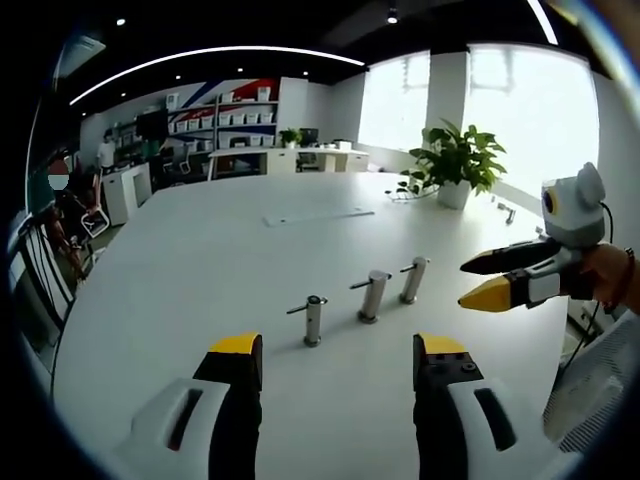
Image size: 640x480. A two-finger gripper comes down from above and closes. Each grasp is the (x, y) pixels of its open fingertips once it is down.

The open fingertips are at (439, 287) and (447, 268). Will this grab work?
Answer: No

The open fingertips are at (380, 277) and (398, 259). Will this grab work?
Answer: No

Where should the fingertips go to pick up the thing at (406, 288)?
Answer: [[400, 277], [427, 281]]

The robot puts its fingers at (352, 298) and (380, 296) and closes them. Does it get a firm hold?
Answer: No

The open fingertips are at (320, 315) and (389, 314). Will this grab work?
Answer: No

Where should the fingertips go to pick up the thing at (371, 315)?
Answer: [[339, 296], [398, 295]]

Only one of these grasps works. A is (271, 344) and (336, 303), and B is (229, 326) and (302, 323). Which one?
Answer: A

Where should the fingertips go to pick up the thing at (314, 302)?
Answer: [[276, 328], [338, 319]]

